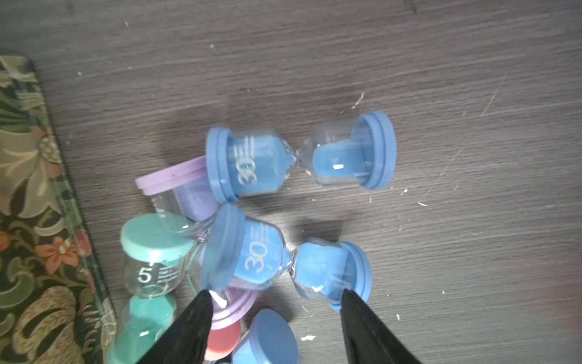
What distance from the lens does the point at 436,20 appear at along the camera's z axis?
0.421ft

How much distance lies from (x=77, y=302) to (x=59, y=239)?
4.9cm

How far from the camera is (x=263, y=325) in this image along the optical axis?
159 millimetres

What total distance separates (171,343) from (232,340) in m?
0.109

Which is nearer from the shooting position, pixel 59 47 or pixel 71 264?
pixel 59 47

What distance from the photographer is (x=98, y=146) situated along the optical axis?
14.6 cm

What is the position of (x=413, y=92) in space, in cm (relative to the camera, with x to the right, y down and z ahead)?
(8.8, -5.7, 13.8)

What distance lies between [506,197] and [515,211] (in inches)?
0.56

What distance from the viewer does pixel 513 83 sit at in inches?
5.36

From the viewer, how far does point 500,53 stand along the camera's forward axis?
0.132 m

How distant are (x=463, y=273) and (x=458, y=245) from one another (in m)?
0.025

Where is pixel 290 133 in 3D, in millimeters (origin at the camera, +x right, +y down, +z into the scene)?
(5, -32, 144)

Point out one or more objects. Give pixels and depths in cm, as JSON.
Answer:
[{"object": "teal hourglass", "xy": [151, 271], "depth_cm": 13.4}, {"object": "blue hourglass", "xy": [261, 255], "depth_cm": 11.7}]

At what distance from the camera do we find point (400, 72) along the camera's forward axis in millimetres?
135

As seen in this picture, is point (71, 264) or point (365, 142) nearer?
point (365, 142)

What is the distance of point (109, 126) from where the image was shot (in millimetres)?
143

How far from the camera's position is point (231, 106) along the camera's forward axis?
140 mm

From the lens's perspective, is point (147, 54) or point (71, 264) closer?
point (147, 54)
